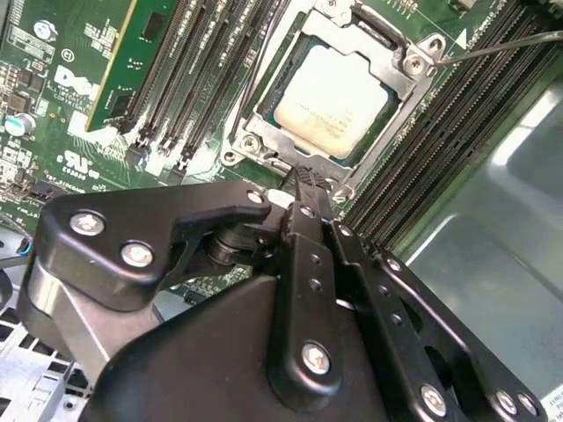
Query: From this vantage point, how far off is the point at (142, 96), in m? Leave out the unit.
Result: 0.155
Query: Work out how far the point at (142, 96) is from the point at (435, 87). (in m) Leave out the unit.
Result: 0.137
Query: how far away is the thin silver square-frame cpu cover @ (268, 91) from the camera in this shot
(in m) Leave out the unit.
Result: 0.159
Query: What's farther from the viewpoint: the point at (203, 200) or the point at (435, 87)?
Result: point at (435, 87)
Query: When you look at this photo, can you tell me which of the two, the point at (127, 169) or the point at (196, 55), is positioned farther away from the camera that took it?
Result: point at (127, 169)
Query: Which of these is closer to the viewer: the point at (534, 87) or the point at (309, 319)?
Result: point at (309, 319)
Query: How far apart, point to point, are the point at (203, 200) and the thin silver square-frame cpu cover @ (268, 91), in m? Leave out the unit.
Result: 0.081
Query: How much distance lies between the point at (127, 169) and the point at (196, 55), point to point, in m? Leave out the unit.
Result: 0.067
